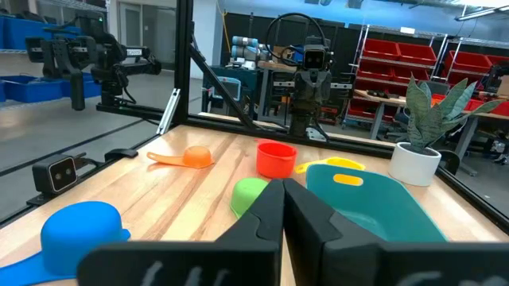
what correction lines the end effector up with the green cup? horizontal and vertical
A) right 2 centimetres / down 14 centimetres
B) right 2 centimetres / up 14 centimetres
C) left 2 centimetres / up 14 centimetres
D) left 2 centimetres / down 14 centimetres
D)
How far in front of the tool tip does the green cup sit along the gripper's pointing direction, ignoring sideways offset?
A) 73 centimetres
B) 125 centimetres
C) 24 centimetres
D) 42 centimetres
C)
